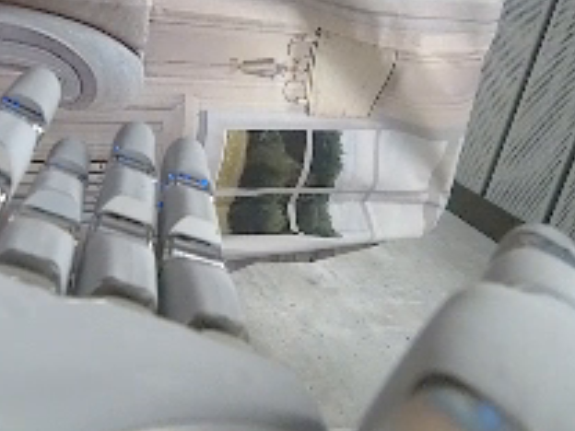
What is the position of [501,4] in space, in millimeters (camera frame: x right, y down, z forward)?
(291, -273, 862)

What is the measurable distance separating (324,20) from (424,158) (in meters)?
0.280

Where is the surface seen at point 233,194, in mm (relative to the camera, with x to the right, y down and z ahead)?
(-78, -28, 829)

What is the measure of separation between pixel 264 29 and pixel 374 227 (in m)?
0.344

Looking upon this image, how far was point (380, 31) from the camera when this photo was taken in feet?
2.611

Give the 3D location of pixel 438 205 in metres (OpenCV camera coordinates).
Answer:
(0.236, -0.018, 1.020)

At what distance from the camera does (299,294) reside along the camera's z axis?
3.594 feet

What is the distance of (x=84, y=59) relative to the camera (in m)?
0.666

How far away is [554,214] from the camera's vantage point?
1.581 metres

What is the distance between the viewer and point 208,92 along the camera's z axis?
0.758m

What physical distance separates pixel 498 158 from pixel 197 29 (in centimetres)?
119.3

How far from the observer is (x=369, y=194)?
94.9 centimetres

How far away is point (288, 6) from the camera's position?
0.772 metres

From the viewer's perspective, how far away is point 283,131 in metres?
0.827

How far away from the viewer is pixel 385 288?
1.235m
